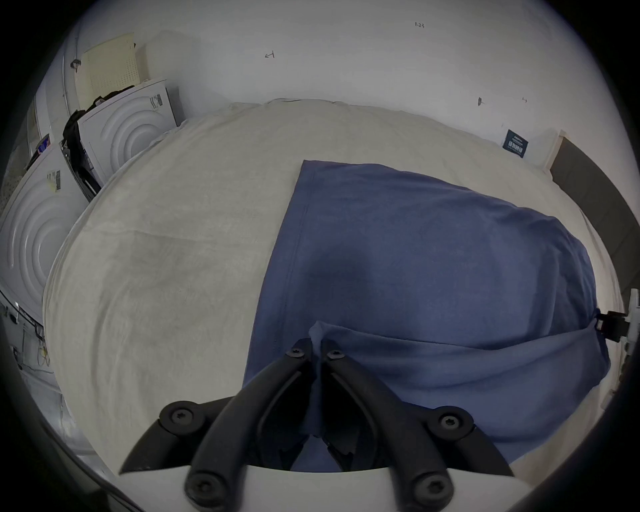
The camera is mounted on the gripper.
* **closer: the surface at [334, 213] or the surface at [241, 291]:** the surface at [241, 291]
* **closer: the surface at [289, 117] or the surface at [258, 150]:** the surface at [258, 150]
* **closer: the surface at [168, 155] or the surface at [283, 226]:** the surface at [283, 226]
* **the surface at [185, 322] z-depth:** 0.11 meters
